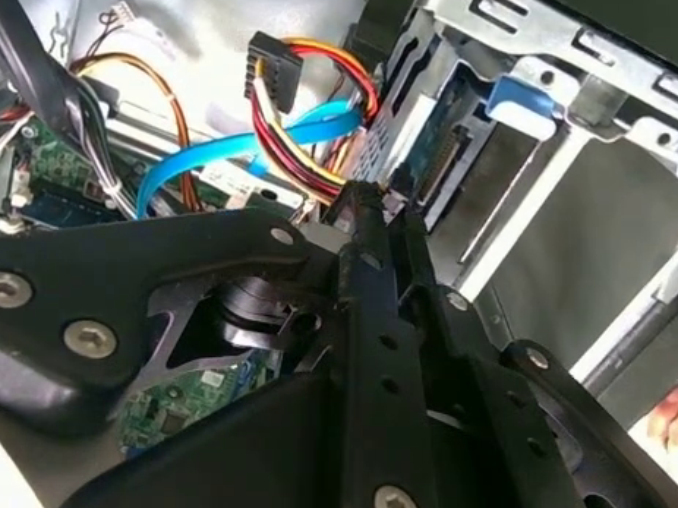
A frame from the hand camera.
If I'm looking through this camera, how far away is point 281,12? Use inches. About 11.0 in.
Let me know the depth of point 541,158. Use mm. Roughly 155 mm from the viewpoint.
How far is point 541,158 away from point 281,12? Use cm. About 17.3 cm apart.
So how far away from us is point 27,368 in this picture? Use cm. Somewhere near 6.3 cm.
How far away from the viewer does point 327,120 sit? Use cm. Depth: 20.4 cm.
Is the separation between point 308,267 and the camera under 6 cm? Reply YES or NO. NO
